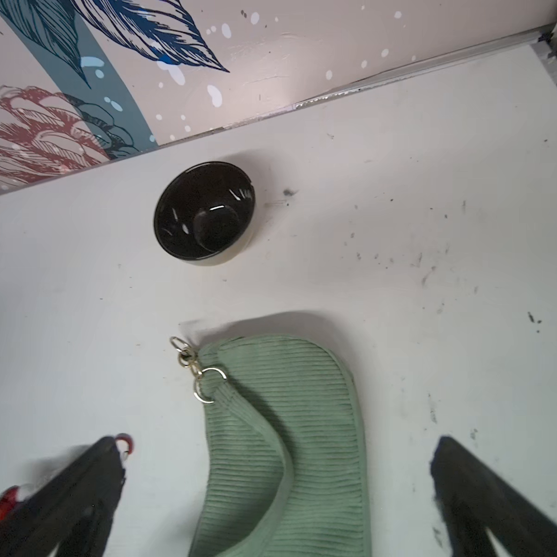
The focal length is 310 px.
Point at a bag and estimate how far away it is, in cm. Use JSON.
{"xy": [292, 434], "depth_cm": 28.4}
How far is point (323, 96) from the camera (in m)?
0.448
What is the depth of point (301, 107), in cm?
44.2
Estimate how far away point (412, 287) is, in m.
0.308
